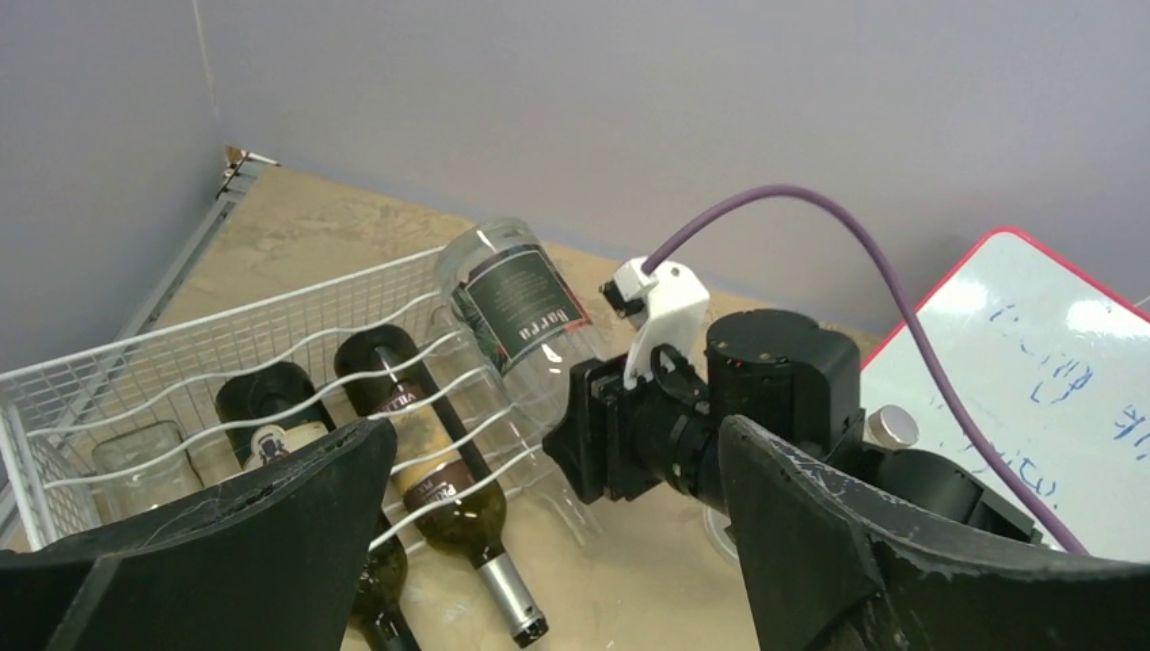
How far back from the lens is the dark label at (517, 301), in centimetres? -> Depth: 43.4 cm.
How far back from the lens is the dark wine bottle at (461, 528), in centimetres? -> Depth: 45.7 cm.
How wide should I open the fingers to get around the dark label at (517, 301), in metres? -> 0.078 m or so.
